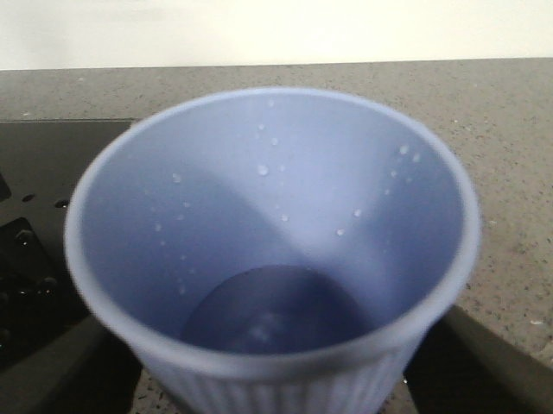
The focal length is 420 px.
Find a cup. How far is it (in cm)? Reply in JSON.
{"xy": [327, 183], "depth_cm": 12.2}
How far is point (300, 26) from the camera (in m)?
0.345
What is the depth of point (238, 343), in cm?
13.3
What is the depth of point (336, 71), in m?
0.353
